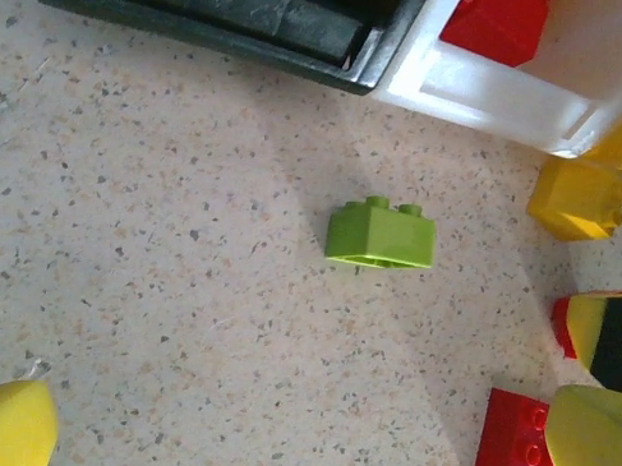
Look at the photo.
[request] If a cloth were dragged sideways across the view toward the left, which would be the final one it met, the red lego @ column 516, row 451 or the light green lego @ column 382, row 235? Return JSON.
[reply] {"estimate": "the light green lego"}
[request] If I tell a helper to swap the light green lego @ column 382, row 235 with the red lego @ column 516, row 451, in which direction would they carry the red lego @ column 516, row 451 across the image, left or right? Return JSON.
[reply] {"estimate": "left"}
